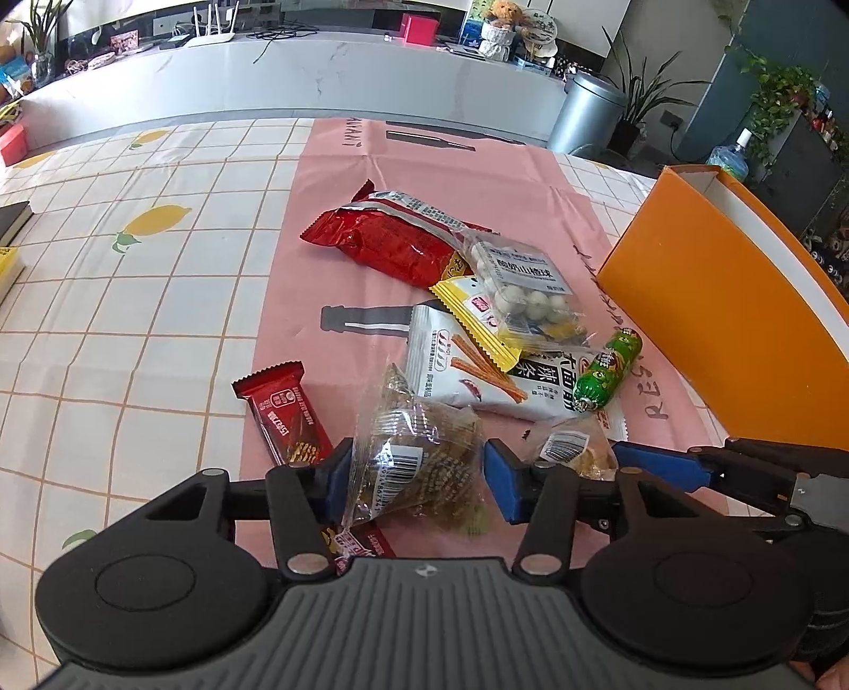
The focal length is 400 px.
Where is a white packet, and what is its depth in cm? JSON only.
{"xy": [443, 367], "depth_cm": 20.4}
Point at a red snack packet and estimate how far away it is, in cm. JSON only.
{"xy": [393, 233], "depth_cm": 24.0}
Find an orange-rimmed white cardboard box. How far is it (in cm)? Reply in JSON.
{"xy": [709, 274], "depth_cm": 21.5}
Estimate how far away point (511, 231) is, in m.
0.31
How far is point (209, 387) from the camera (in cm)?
18.0
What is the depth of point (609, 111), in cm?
124.3
